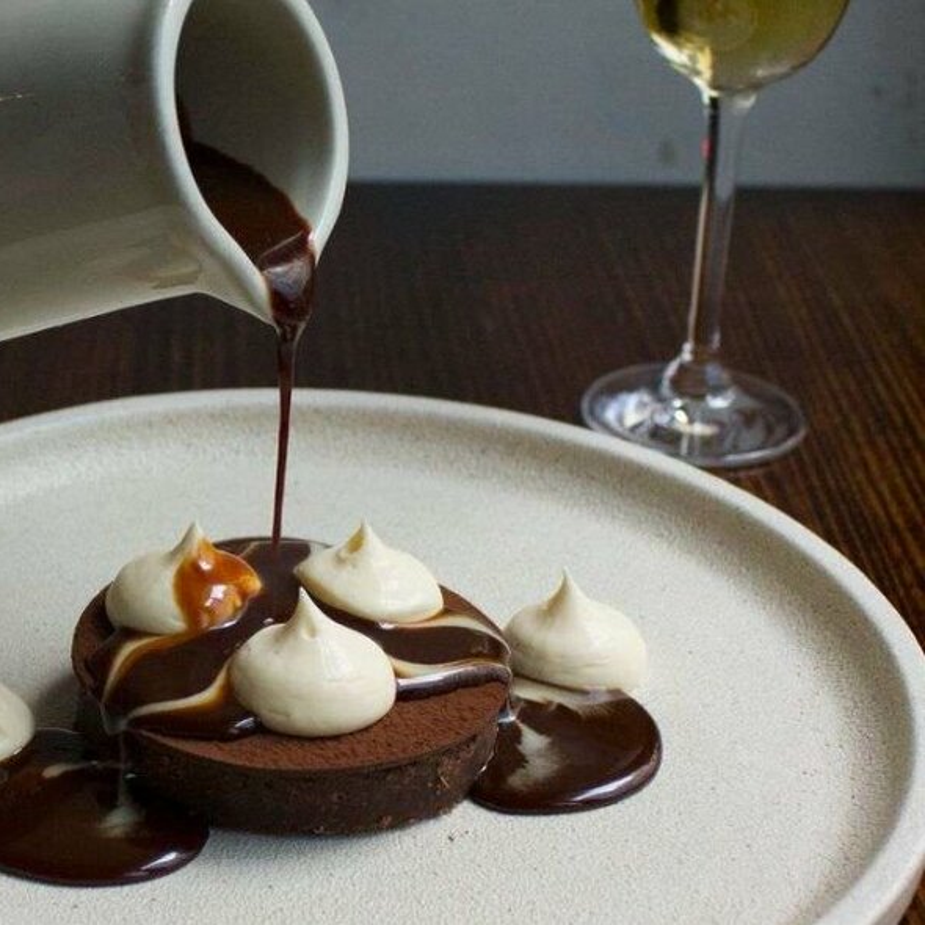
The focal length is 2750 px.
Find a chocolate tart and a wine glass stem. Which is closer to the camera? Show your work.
Chocolate tart: at (308, 767), depth ~ 57.9 cm
Wine glass stem: at (710, 248), depth ~ 78.6 cm
Comparison: 57.9 < 78.6
Closer: chocolate tart
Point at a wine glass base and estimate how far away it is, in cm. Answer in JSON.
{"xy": [696, 419], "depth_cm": 78.9}
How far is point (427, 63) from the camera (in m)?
1.063
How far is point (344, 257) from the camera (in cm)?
92.5
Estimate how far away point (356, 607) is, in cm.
61.5
